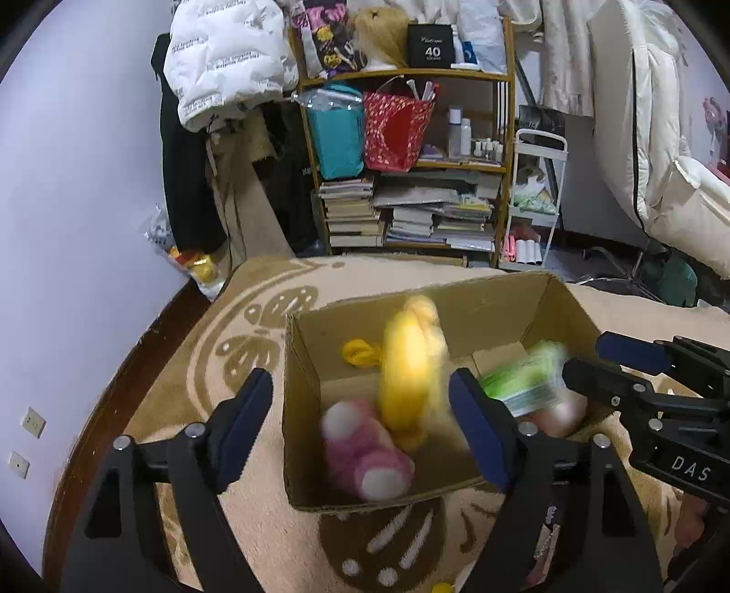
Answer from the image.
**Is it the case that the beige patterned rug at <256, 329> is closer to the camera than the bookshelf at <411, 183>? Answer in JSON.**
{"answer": true}

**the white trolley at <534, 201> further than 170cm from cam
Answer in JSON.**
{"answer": false}

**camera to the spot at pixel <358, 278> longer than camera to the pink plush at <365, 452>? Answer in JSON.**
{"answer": true}

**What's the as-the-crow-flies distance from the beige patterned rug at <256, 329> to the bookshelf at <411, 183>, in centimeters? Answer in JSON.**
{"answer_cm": 83.1}

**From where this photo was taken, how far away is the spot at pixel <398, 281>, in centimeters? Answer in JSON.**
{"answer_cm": 41.8}

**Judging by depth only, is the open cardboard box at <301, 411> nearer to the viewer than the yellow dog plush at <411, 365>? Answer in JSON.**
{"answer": false}

